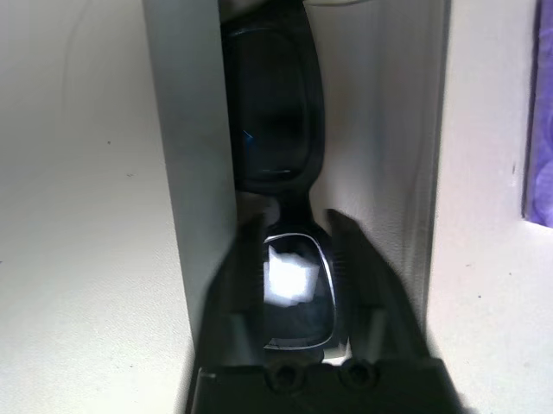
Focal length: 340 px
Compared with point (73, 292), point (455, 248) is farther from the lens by 2.1 inches.
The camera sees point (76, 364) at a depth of 5.8 inches.
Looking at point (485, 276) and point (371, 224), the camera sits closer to point (371, 224).
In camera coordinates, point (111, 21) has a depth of 4.9 inches.
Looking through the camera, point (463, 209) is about 7.4 inches away.
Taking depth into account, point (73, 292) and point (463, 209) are 7.9 inches apart.
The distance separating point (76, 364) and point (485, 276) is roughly 8.9 inches.
